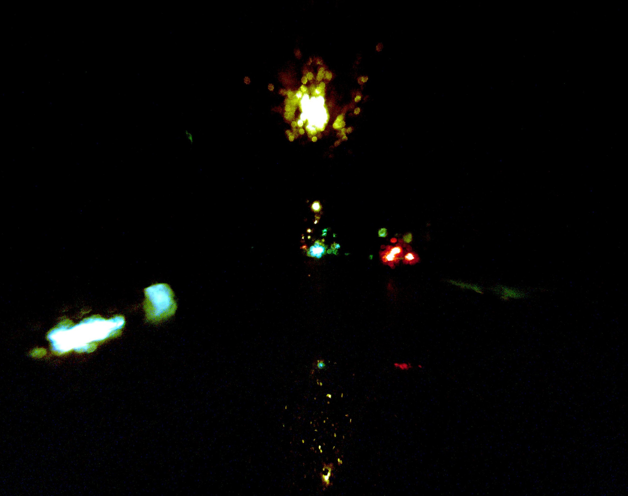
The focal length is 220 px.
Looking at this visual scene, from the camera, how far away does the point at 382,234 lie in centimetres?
2478

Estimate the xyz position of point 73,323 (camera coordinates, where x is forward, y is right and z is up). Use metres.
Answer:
(2.40, -2.63, -0.79)

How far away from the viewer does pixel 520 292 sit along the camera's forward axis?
481cm

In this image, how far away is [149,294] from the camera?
12.8 feet

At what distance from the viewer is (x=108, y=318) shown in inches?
108

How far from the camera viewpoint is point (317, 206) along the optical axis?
37799mm

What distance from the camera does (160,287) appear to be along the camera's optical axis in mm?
3947

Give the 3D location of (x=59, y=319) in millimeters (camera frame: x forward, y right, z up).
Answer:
(2413, -2793, -753)

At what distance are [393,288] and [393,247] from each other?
621 inches

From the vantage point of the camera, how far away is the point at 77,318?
253 centimetres

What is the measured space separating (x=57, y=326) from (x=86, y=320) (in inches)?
11.3

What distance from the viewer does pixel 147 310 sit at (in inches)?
157

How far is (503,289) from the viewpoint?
5.36 m

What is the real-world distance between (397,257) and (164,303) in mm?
12131

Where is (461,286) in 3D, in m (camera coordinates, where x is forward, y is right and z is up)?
(6.51, 4.30, -1.07)

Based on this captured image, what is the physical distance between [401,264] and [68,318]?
13335 mm

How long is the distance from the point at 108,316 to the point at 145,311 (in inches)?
51.5

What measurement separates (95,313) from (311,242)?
38355mm
